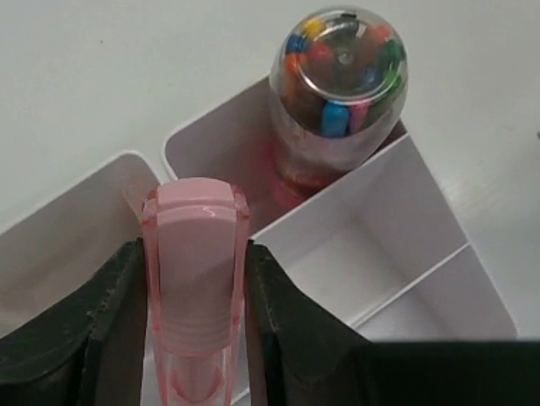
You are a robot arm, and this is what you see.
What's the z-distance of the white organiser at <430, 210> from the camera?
Roughly 260 mm.

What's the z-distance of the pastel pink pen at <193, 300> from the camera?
Roughly 141 mm.

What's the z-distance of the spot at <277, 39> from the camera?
Roughly 387 mm.

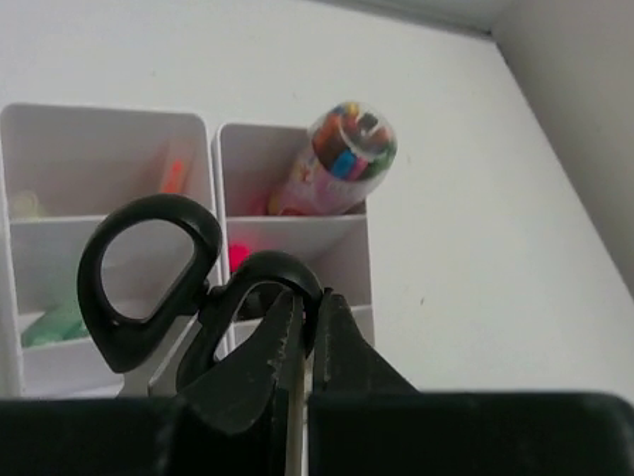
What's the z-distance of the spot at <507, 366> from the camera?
Roughly 498 mm.

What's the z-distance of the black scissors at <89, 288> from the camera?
Roughly 155 mm.

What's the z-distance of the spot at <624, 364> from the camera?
Roughly 582 mm.

